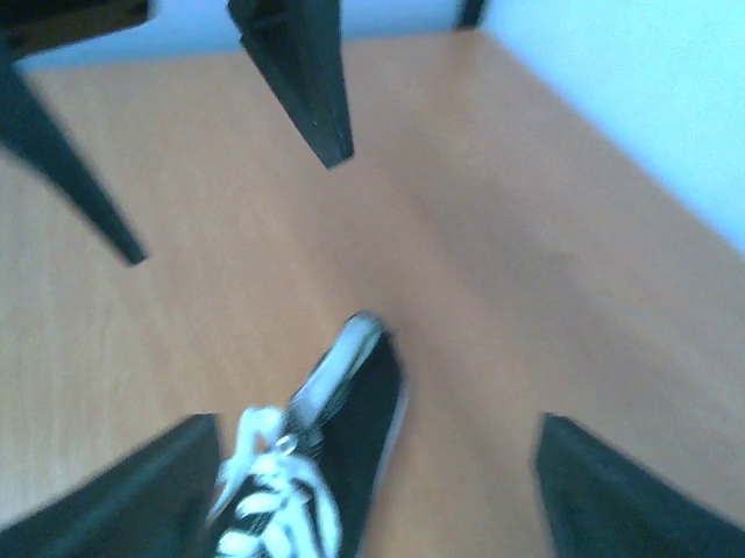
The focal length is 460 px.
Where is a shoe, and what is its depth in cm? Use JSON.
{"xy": [296, 499], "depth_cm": 22.1}
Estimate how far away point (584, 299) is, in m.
0.40
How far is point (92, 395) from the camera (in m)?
0.29
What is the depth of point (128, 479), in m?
0.06
